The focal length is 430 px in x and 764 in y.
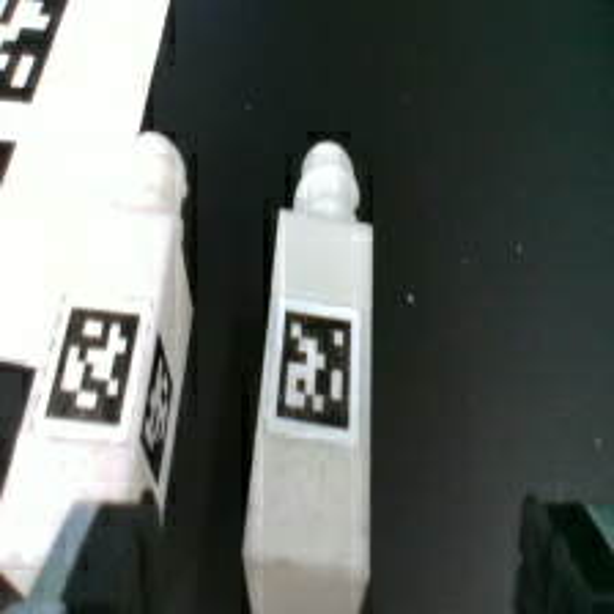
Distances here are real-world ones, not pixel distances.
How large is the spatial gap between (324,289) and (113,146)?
0.111 meters

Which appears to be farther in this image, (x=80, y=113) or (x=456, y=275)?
(x=80, y=113)

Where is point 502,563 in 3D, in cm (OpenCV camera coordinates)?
(5.9, 4.5, 13.5)

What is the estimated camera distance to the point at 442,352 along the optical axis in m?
0.159

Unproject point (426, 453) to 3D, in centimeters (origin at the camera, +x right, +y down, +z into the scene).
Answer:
(3.9, 2.9, 14.6)

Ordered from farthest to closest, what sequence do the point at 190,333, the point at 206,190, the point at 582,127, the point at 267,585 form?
the point at 582,127 → the point at 206,190 → the point at 190,333 → the point at 267,585

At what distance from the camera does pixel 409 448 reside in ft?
0.479

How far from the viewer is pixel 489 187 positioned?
189 millimetres

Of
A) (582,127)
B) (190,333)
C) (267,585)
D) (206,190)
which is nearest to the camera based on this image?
(267,585)

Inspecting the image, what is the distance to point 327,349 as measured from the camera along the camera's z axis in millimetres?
121

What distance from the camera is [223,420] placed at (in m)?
0.146

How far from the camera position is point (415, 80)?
211mm

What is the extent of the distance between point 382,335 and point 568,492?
0.067 meters

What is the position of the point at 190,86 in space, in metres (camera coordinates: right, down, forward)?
(-0.056, -0.057, 0.202)

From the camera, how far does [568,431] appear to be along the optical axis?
151 mm

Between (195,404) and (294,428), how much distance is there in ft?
0.164

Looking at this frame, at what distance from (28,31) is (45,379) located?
143mm

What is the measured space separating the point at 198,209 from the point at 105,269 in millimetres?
54

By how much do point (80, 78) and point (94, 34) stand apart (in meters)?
0.018

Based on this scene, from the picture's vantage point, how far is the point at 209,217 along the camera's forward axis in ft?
0.576

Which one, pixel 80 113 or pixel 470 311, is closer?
pixel 470 311

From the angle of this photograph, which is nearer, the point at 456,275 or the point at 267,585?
the point at 267,585

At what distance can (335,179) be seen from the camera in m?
0.151
